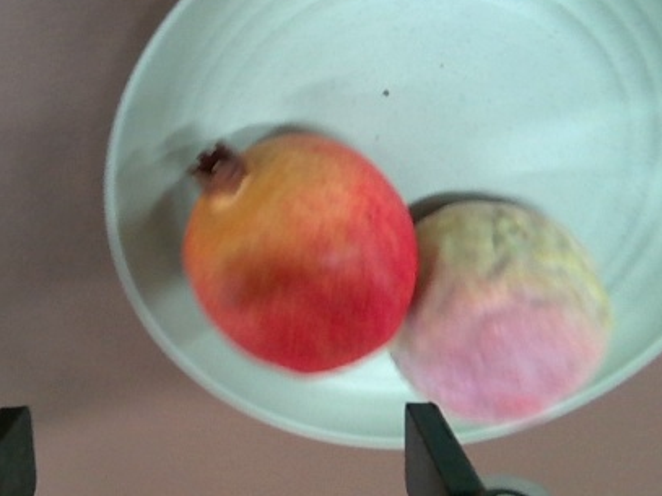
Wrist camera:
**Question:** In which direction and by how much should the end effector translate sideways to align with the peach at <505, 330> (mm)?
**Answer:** My estimate is 91 millimetres right.

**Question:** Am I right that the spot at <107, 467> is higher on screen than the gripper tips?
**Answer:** No.

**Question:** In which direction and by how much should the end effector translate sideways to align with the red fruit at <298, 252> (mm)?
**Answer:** My estimate is 23 millimetres right.

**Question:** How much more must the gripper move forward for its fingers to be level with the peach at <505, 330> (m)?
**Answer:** About 0.04 metres, forward only.

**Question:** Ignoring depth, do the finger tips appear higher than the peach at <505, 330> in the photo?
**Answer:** No.

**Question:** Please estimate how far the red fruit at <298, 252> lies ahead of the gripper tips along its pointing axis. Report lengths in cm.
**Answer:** Estimated 3 centimetres.

